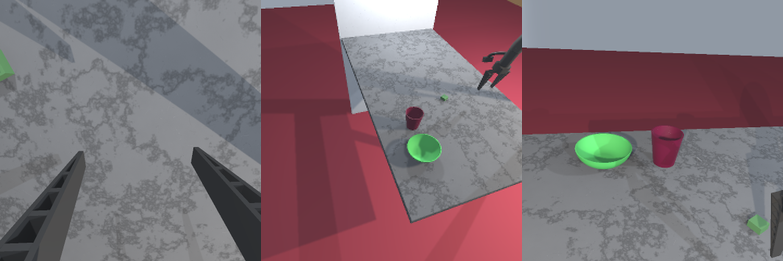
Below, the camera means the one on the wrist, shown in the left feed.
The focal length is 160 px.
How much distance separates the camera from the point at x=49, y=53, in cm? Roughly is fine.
19
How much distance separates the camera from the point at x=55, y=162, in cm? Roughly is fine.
23
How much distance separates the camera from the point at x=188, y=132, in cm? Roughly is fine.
21
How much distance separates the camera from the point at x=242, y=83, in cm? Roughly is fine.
20
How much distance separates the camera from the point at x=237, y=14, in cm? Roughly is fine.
18
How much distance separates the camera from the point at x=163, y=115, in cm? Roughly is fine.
21
